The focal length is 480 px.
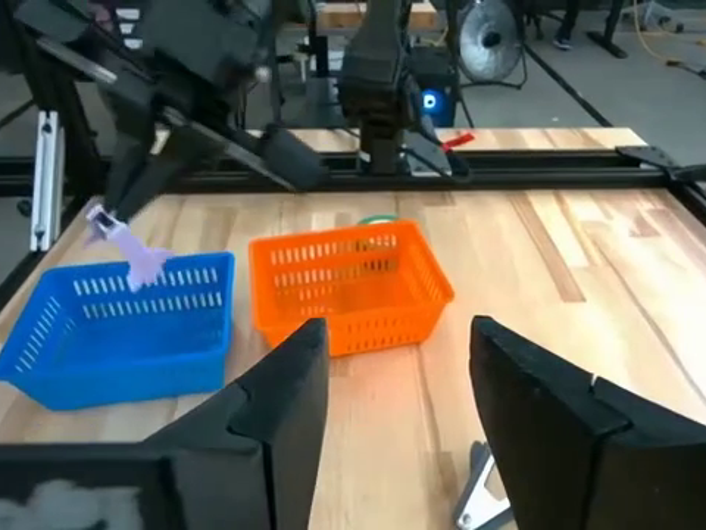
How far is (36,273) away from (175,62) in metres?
0.34

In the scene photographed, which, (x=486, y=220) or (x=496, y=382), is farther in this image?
(x=486, y=220)

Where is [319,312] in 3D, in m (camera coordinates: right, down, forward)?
(-0.029, 0.043, 0.431)

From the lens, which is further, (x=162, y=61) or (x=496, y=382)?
(x=162, y=61)

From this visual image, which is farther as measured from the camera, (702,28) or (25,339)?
(702,28)

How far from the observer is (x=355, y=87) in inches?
19.92

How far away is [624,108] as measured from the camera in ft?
9.37

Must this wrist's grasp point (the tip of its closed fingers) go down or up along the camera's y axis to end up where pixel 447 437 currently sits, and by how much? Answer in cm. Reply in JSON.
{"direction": "down", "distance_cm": 10.3}

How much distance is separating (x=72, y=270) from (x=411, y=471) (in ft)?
1.01

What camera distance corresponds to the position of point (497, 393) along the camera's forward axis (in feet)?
0.29

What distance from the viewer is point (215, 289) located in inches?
16.35

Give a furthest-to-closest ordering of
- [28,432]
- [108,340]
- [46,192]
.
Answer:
[46,192] → [108,340] → [28,432]

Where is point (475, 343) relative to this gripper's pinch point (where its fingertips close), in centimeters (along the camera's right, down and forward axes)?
(1.3, -0.1, -1.1)

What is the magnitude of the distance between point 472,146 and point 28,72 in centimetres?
53.9

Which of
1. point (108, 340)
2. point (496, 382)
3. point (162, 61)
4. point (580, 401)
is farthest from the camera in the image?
point (108, 340)

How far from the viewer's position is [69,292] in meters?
0.40

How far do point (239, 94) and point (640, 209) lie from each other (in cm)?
49.6

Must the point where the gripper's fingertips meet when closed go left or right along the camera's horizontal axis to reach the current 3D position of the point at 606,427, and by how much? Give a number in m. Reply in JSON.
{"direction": "right", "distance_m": 0.019}

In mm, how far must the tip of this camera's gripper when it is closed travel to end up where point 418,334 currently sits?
285

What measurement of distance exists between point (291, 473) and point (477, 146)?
665 mm

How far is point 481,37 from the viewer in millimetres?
2921

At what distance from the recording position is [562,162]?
616 millimetres

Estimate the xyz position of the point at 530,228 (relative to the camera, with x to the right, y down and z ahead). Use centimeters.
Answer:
(19.6, -4.0, 52.5)

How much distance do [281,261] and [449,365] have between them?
0.566ft

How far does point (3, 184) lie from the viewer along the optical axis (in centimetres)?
58.7

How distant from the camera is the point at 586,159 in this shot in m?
0.62

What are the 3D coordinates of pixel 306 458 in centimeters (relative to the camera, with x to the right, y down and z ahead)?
(-0.8, 3.2, 8.1)
